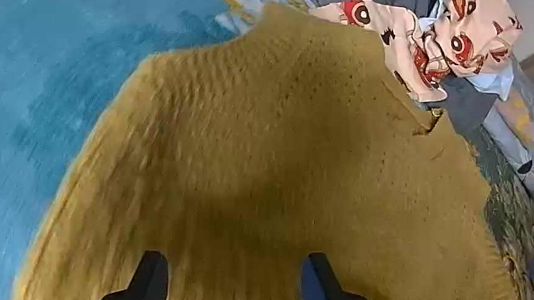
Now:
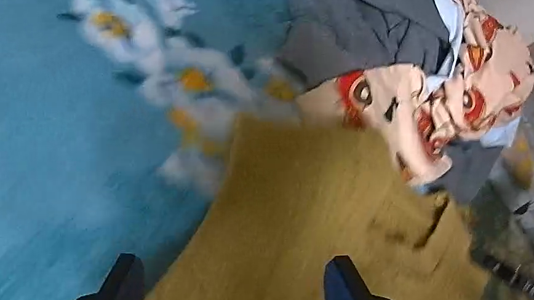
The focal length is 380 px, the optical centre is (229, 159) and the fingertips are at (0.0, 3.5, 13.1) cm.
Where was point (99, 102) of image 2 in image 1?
out of view
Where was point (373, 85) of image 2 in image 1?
[371, 10]
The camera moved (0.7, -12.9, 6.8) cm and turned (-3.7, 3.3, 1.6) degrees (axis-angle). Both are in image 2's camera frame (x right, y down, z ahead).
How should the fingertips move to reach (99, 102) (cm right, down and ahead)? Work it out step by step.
Same point in image 1: out of view, so can't triangulate
Depth ~ 19.0 cm
Right of the camera ~ -6.8 cm
Down from the camera ~ -3.0 cm
Offset = (right, down, depth) - fingertips = (-6.8, -3.0, 19.0) - (0.0, 3.5, 13.1) = (-6.8, -6.5, 5.9) cm
If I closed now, would that point be between the fingertips? no
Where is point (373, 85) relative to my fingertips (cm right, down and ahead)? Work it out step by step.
Same point in image 1: (371, 10)
Lens distortion: too large to triangulate
Depth ~ 31.0 cm
Right of the camera ~ 12.6 cm
Down from the camera ~ -6.5 cm
Offset = (right, down, depth) - fingertips = (12.6, -6.5, 31.0) - (0.0, 3.5, 13.1) = (12.6, -10.0, 17.9) cm
If I closed now, would that point be between the fingertips? no
